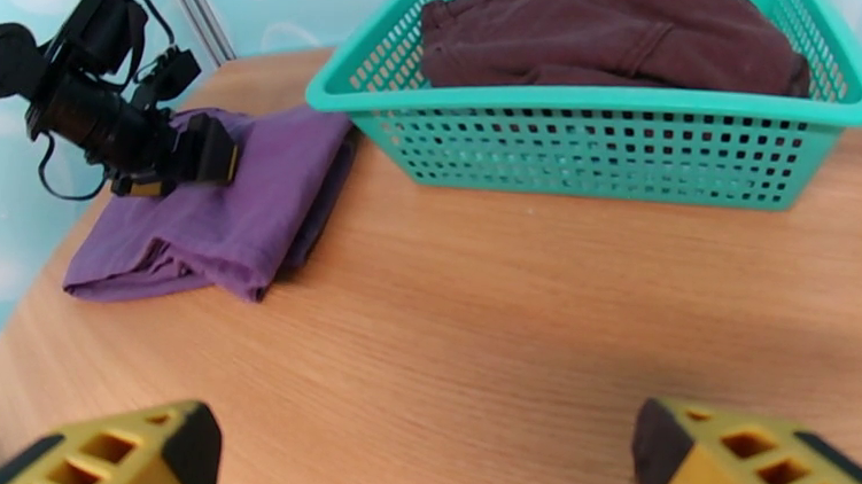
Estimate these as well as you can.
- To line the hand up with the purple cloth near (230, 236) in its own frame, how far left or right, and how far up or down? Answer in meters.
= left 0.150 / down 0.097
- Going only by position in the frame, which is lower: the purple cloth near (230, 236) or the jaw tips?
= the jaw tips
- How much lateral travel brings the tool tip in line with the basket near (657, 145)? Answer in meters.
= right 0.116
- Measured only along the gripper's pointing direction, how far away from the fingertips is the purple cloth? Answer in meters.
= 0.230
